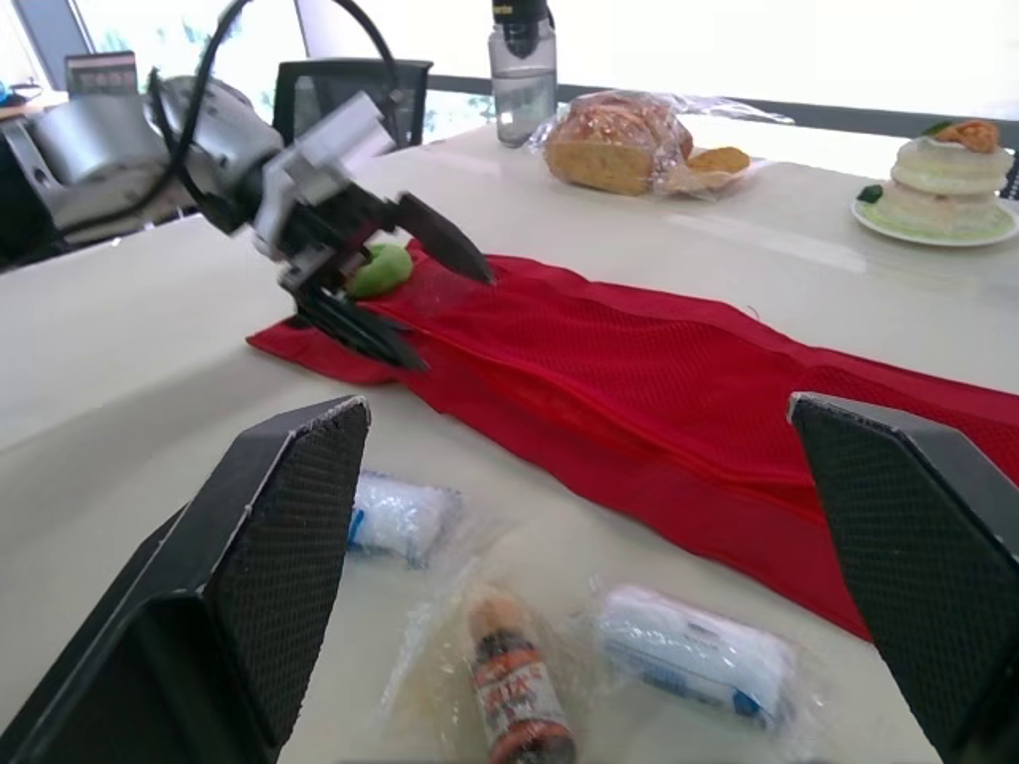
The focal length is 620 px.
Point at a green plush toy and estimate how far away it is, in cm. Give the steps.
Location: (390, 266)
Edge pixels: (368, 299), (399, 245)
Size in pixels = sqrt((399 - 368)^2 + (299 - 245)^2) = 62 px
Physical size ≈ 4.7 cm
Distance = focal length * physical size / size in pixels = 620 * 4.7 / 62 = 47.0 cm
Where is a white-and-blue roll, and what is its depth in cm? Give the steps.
Location: (694, 653)
Edge pixels: (597, 618), (788, 688)
Size in pixels = sqrt((788 - 597)^2 + (688 - 618)^2) = 203 px
Physical size ≈ 6.7 cm
Distance = focal length * physical size / size in pixels = 620 * 6.7 / 203 = 20.5 cm
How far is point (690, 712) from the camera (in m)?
0.21
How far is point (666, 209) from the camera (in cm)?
59.5
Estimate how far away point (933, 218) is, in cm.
48.3
